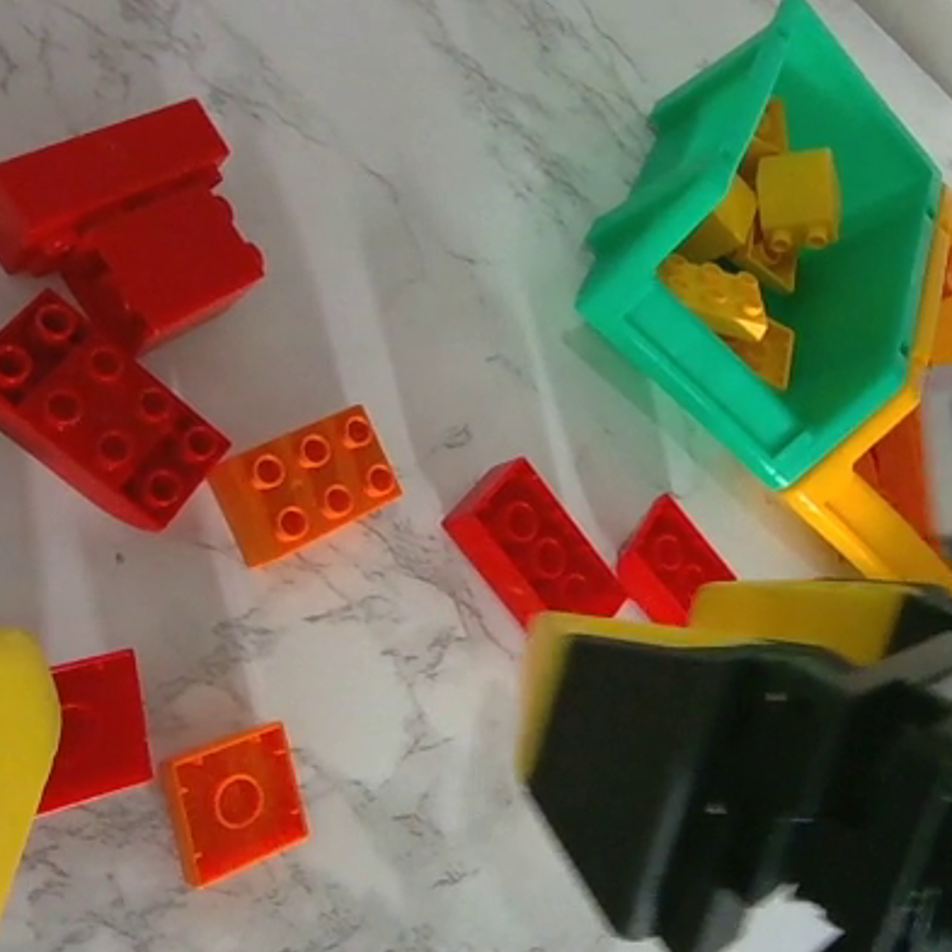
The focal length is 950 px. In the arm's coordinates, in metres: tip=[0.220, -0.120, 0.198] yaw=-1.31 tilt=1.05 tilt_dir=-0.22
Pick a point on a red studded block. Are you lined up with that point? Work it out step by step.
Red studded block: pixel (47, 379)
Spot straight below the gripper: (68, 702)
Error right in the picture ≈ -0.018 m
Error up in the picture ≈ 0.076 m
Picture right, in the arm's axes = (cos(yaw), sin(yaw)) = (cos(-1.31), sin(-1.31)) = (0.258, -0.966)
Picture up, in the arm's axes = (-sin(yaw), cos(yaw)) = (0.966, 0.258)
Move = error right · picture right + error up · picture up = -0.018 · (0.258, -0.966) + 0.076 · (0.966, 0.258) = (0.069, 0.037) m
Target = tip + move = (0.220, -0.120) + (0.069, 0.037) = (0.289, -0.083) m
Length of the move = √(0.069² + 0.037²) = 0.078 m
Lined up (within 0.02 m)? 0.078 ≥ 0.02, so no
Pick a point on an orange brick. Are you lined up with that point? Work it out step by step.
Orange brick: pixel (323, 476)
Spot straight below the gripper: (68, 702)
Error right in the picture ≈ 0.061 m
Error up in the picture ≈ 0.065 m
Picture right, in the arm's axes = (cos(yaw), sin(yaw)) = (cos(-1.31), sin(-1.31)) = (0.258, -0.966)
Picture up, in the arm's axes = (-sin(yaw), cos(yaw)) = (0.966, 0.258)
Move = error right · picture right + error up · picture up = 0.061 · (0.258, -0.966) + 0.065 · (0.966, 0.258) = (0.079, -0.042) m
Target = tip + move = (0.220, -0.120) + (0.079, -0.042) = (0.299, -0.162) m
Length of the move = √(0.079² + (-0.042)²) = 0.089 m
Lined up (within 0.02 m)? 0.089 ≥ 0.02, so no
